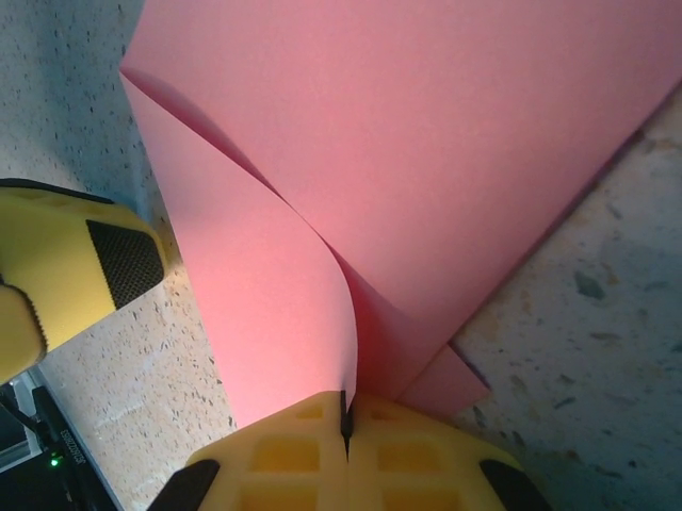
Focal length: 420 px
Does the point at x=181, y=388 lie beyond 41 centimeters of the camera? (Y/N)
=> N.
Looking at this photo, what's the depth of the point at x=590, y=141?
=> 5.2 centimeters.
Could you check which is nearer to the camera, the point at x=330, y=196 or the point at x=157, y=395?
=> The point at x=330, y=196.
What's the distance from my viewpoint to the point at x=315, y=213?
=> 8.7 centimeters.
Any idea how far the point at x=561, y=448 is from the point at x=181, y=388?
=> 14.2 centimeters.
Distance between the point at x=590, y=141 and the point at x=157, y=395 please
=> 19.4 centimeters.
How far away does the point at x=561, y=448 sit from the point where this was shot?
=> 6.4 centimeters.
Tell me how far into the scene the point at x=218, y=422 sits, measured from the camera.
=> 14.9 centimeters.
